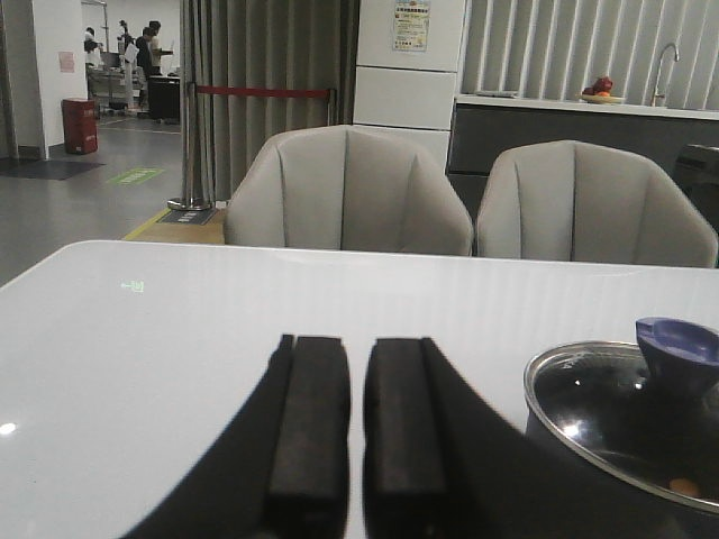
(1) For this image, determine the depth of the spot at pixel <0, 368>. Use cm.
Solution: 49.8
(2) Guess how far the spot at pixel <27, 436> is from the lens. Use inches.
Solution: 16.3
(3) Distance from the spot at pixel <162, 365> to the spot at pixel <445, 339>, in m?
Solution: 0.294
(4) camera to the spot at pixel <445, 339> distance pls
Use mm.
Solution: 613
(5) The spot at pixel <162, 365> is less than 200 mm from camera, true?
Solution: no
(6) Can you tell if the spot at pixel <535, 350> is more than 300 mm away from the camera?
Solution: yes
